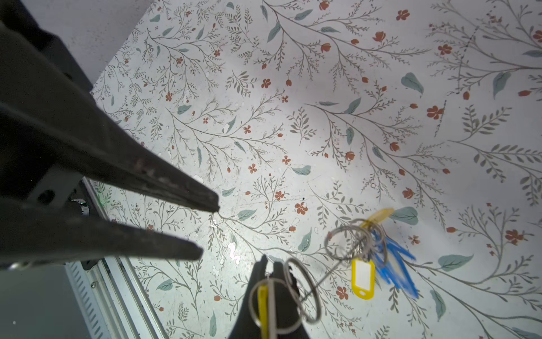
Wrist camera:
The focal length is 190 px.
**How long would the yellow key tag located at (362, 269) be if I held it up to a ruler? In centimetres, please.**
4.3 cm

